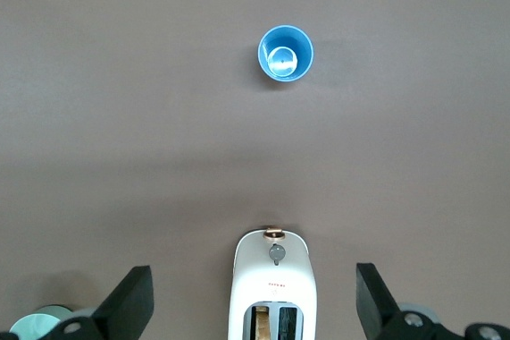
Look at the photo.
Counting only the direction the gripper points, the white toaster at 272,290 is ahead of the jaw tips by 0.312 meters.
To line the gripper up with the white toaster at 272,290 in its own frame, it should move 0.007 meters to the right and 0.187 meters down.
